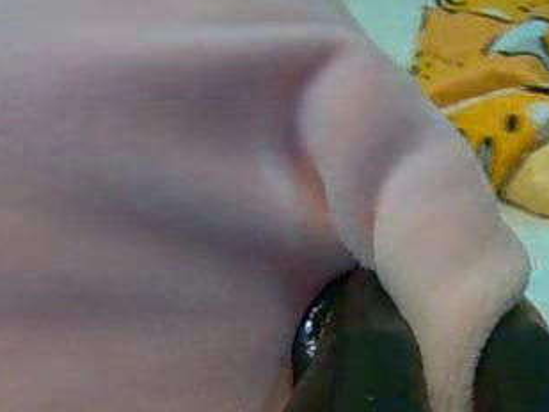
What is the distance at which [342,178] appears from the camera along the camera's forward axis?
0.290ft

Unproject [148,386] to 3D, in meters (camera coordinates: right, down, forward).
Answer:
(-0.016, 0.023, 0.093)

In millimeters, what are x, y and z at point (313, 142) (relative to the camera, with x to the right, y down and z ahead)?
(5, -8, 93)

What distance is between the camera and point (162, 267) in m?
0.095

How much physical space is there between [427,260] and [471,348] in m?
0.012

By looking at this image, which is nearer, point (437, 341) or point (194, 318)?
point (437, 341)

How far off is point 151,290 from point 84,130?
0.87 inches

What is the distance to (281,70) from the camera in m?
0.098

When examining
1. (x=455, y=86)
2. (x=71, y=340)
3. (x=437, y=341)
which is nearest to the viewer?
(x=437, y=341)

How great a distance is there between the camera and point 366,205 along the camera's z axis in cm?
8.7

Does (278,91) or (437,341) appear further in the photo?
(278,91)

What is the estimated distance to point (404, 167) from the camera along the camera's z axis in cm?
8.7

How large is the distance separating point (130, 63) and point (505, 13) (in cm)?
70.0

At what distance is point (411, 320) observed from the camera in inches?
2.86

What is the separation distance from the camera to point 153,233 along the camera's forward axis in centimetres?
9.5

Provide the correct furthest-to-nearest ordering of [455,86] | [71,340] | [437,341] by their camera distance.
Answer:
1. [455,86]
2. [71,340]
3. [437,341]

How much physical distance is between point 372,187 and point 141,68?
0.035 meters

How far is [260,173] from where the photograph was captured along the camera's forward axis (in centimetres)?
9.7

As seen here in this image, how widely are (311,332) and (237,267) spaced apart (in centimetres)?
1.4

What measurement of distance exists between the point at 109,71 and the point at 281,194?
1.08 inches

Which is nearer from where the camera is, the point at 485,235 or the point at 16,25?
the point at 485,235

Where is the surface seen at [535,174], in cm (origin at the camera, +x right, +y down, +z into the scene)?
(15.3, -1.8, 40.7)

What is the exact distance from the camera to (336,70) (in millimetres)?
96
